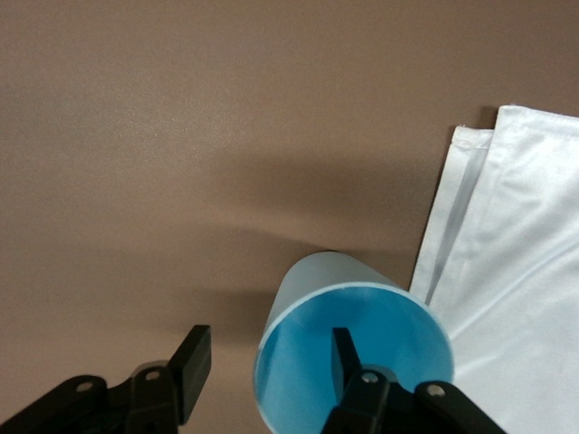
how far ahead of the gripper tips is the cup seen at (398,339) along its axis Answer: About 0.3 inches
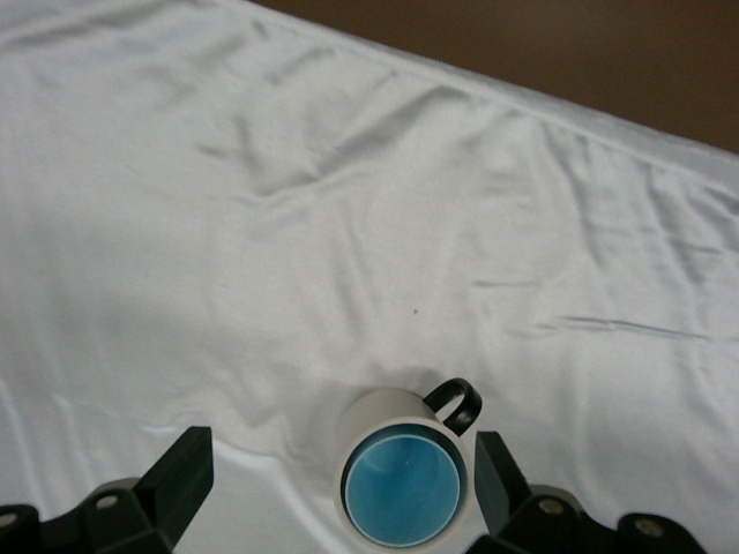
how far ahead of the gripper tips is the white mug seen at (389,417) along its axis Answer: About 5.2 inches
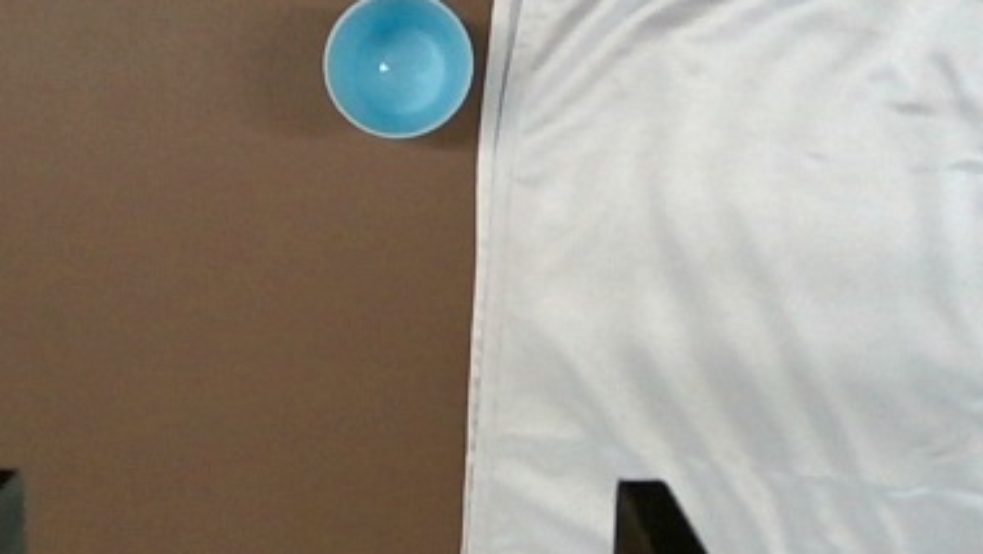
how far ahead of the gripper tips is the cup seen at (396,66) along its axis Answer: About 17.4 inches
